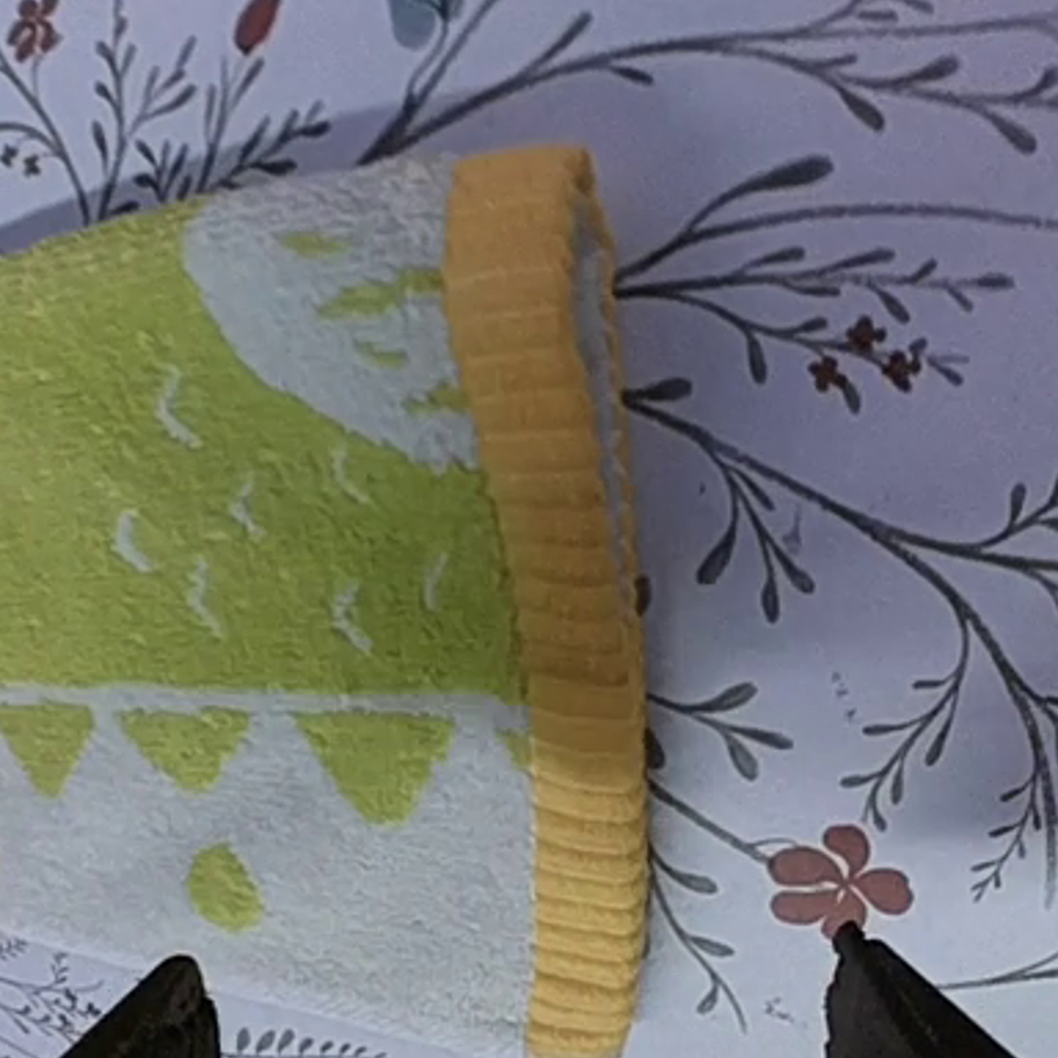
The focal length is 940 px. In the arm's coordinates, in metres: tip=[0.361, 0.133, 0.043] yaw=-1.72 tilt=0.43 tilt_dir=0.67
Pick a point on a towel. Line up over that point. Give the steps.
Towel: pixel (141, 596)
Going straight down, the gripper lands at: (576, 905)
Offset right in the picture ≈ -0.066 m
Offset up in the picture ≈ 0.037 m
Picture right, in the arm's axes = (cos(yaw), sin(yaw)) = (cos(-1.72), sin(-1.72)) = (-0.149, -0.989)
Picture up, in the arm's axes = (-sin(yaw), cos(yaw)) = (0.989, -0.149)
Move = offset right · picture right + offset up · picture up = -0.066 · (-0.149, -0.989) + 0.037 · (0.989, -0.149) = (0.046, 0.060) m
New position = tip + move = (0.361, 0.133) + (0.046, 0.060) = (0.407, 0.193) m
Length of the move = √(0.046² + 0.060²) = 0.076 m
Lined up already (within 0.02 m)? 0.076 ≥ 0.02, so no
